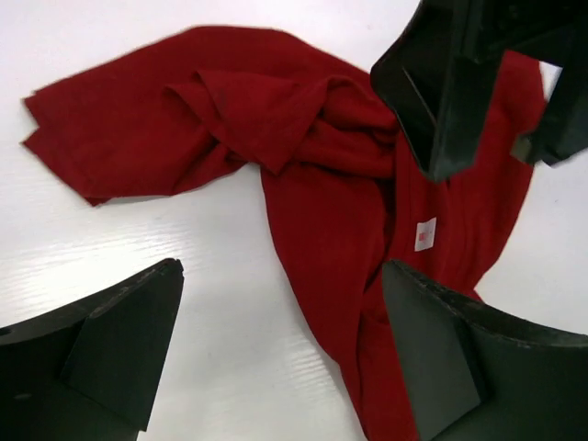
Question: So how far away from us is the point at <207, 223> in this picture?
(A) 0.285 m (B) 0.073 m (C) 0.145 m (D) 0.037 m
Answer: (A)

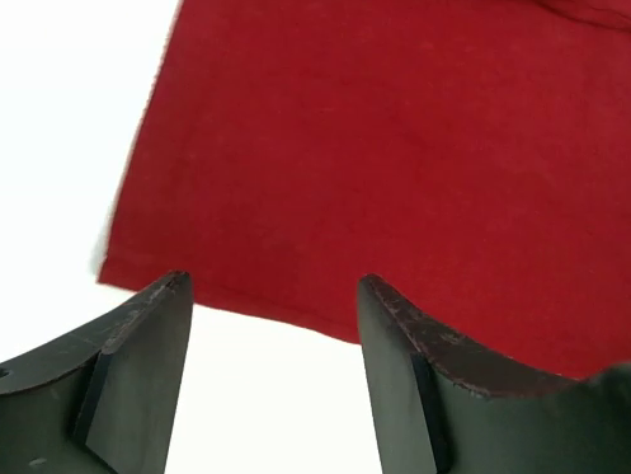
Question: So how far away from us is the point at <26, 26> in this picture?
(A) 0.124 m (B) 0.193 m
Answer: (B)

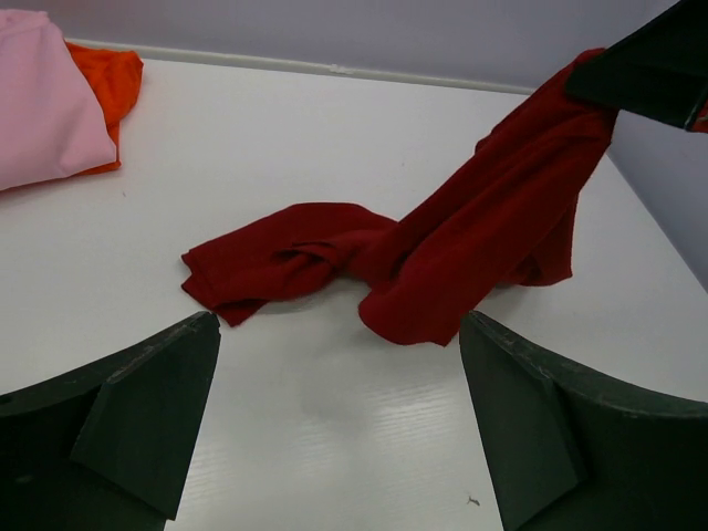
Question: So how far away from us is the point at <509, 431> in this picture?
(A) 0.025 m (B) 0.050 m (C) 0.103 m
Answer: (C)

